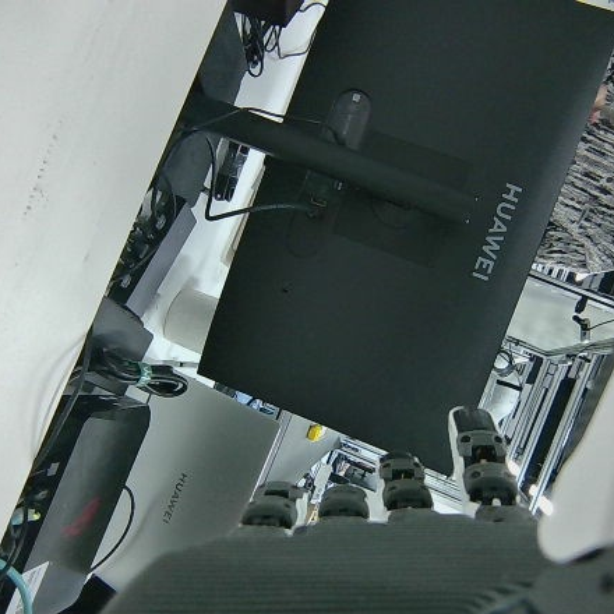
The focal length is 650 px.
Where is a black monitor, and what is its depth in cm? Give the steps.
Position in the image: (364, 313)
Opposite edges: (297, 154), (537, 246)
Apparent span = √((537 − 297)² + (246 − 154)²) = 257 px
Physical span ≈ 27.0 cm
Distance from the camera = focal length × physical span ÷ apparent span = 650 × 27.0 ÷ 257 = 68.3 cm
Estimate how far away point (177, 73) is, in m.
0.510
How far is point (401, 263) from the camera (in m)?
0.704
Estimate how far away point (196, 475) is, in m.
0.863
